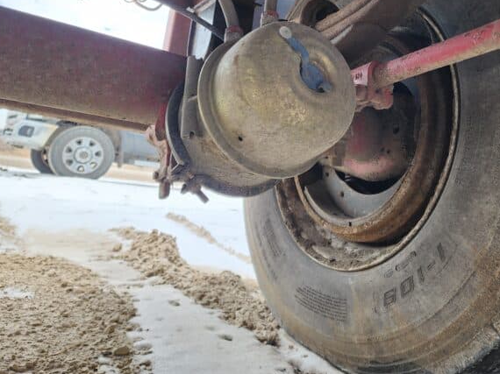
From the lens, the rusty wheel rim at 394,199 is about 119.3 centimetres away.
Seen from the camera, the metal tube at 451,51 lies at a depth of 90.2 centimetres.
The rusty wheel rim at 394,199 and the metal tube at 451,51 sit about 41.9 centimetres from each other.
